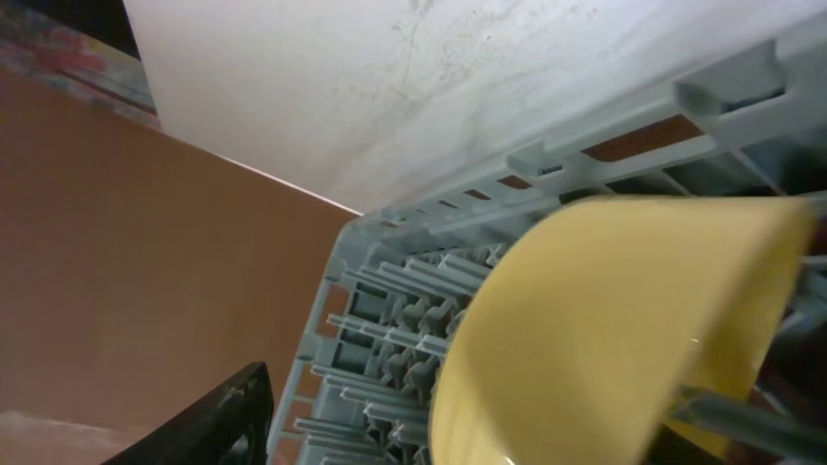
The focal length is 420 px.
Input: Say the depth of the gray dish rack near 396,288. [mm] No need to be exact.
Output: about 488 millimeters
